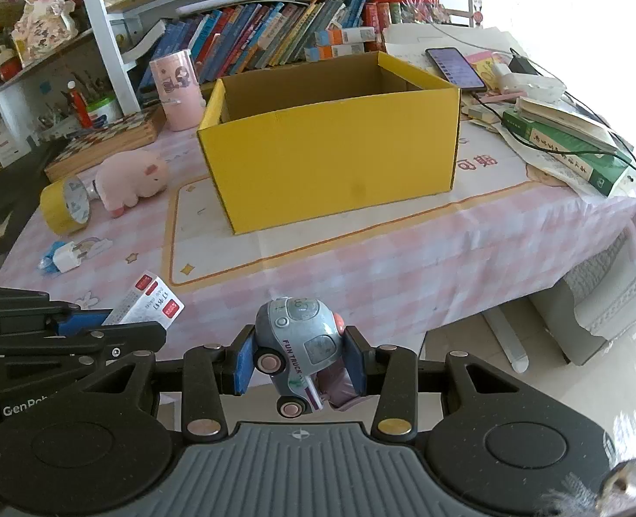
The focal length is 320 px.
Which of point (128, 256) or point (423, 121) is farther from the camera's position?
point (128, 256)

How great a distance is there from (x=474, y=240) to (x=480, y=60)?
0.50 meters

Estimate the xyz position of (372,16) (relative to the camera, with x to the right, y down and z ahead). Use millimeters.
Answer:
(157, -640, 681)

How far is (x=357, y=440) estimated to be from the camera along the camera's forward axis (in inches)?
2.12

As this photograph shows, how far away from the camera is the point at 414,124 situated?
271mm

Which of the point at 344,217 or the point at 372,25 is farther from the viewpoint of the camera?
the point at 372,25

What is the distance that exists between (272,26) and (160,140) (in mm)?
412

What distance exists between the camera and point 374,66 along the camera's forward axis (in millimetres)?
413

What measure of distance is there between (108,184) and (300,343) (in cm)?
38.6

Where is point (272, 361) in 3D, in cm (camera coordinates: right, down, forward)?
(-1.8, 4.2, 12.6)

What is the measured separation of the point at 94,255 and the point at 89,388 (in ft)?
1.17

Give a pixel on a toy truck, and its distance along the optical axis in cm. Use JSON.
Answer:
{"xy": [297, 350], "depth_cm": 12.6}

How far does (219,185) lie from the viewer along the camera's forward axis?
0.28m

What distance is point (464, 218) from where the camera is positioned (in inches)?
12.00

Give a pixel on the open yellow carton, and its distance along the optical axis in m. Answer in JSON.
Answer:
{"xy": [332, 153], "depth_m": 0.279}

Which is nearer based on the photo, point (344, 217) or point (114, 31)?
point (344, 217)

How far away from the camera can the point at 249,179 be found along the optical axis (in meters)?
0.28

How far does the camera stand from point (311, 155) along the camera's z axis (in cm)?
27.5

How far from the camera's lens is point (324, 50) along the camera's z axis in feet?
2.27
